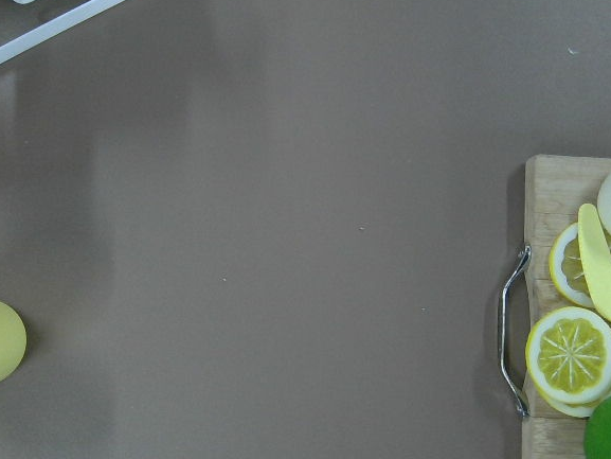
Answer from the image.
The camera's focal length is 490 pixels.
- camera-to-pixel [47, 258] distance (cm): 33.7
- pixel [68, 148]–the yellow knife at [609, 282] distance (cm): 37.2
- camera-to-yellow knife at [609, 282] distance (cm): 31.2
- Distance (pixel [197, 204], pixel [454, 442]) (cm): 23.7
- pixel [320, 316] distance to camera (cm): 33.4
